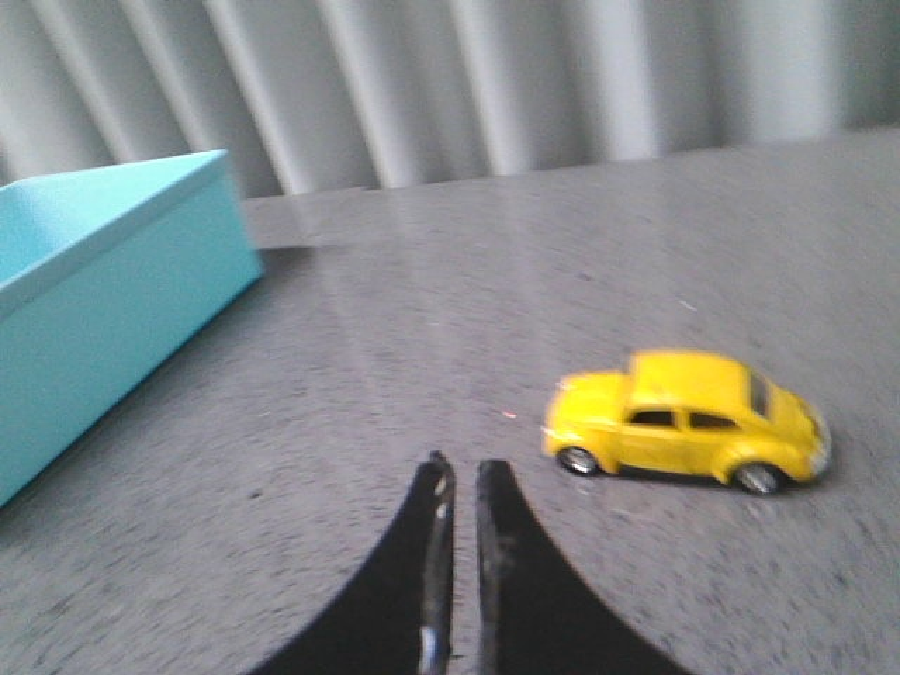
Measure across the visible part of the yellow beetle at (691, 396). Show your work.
True size ≈ 5.0 cm
Endpoints: (683, 473), (697, 351)
Size in pixels = sqrt((697 - 683)^2 + (473 - 351)^2) = 123 px
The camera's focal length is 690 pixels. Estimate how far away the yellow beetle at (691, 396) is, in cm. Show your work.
Distance from the camera = focal length * true size / size in pixels = 690 * 5.0 / 123 = 28.0 cm
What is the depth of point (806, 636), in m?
0.215
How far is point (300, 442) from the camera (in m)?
0.359
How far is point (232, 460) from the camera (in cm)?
35.8
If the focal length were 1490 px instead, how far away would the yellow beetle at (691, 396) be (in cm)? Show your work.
Distance from the camera = focal length * true size / size in pixels = 1490 * 5.0 / 123 = 60.6 cm
